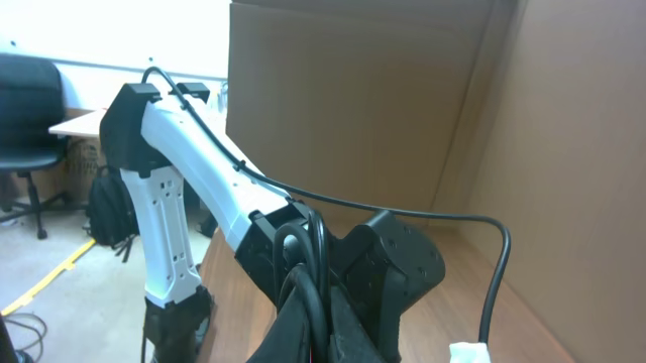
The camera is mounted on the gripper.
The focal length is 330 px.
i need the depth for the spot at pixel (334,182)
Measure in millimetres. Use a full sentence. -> The camera sees the spot at pixel (334,182) at a depth of 1027 millimetres.
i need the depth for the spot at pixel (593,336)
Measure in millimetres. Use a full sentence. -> The camera sees the spot at pixel (593,336) at a depth of 637 millimetres.
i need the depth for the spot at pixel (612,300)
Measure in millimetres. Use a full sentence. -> The camera sees the spot at pixel (612,300) at a depth of 608 millimetres.
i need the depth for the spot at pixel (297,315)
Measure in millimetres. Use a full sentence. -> The camera sees the spot at pixel (297,315) at a depth of 72 millimetres.
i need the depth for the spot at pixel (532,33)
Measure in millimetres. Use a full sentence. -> The camera sees the spot at pixel (532,33) at a depth of 817 millimetres.
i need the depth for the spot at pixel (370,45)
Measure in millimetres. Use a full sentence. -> The camera sees the spot at pixel (370,45) at a depth of 885 millimetres.
